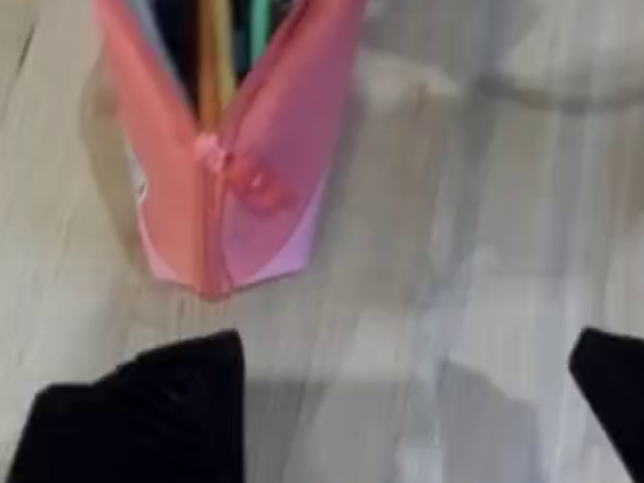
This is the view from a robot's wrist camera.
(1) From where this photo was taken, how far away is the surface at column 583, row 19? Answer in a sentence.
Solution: The estimated depth of the surface at column 583, row 19 from the camera is 0.426 m.
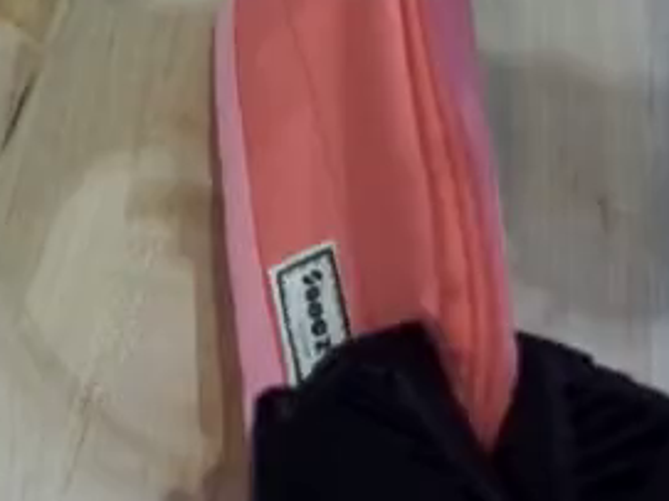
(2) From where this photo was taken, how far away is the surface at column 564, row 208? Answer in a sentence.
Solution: The estimated depth of the surface at column 564, row 208 from the camera is 0.337 m.
